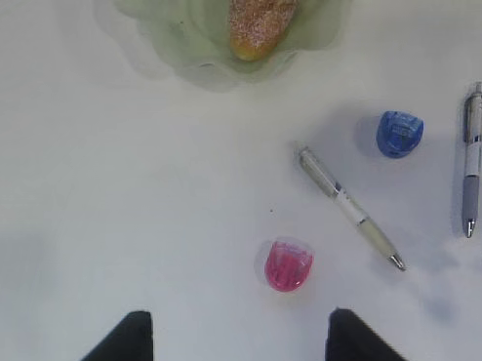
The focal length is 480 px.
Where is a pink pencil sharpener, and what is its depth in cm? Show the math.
Pixel: (290, 260)
Edges: (267, 258), (309, 272)
Size in the image = √((309 - 267)² + (272 - 258)²) = 44 px
Real size ≈ 3.7 cm
Depth = focal length · real size / size in the image = 480 · 3.7 / 44 = 40.4 cm
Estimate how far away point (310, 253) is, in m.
0.426
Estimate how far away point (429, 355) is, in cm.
40.5
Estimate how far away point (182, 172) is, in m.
0.444
